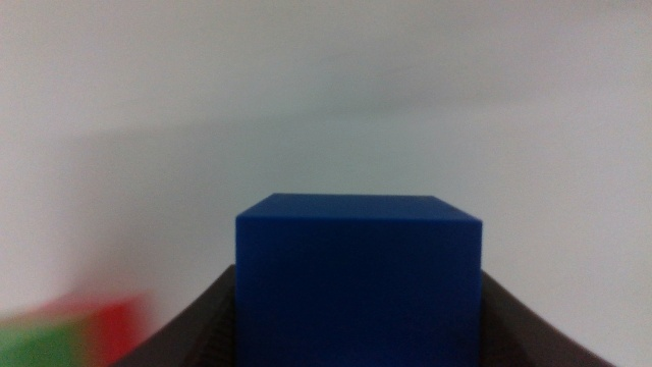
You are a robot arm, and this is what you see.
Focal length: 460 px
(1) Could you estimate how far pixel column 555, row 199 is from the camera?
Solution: 10.3 inches.
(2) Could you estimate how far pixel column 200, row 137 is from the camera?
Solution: 11.0 inches.
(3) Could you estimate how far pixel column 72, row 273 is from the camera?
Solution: 11.1 inches.
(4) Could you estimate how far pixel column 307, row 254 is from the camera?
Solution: 4.3 inches.
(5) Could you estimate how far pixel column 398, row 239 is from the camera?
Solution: 4.4 inches.
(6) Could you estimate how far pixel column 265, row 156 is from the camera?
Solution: 10.9 inches.
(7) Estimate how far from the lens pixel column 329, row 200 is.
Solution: About 7.8 inches from the camera.
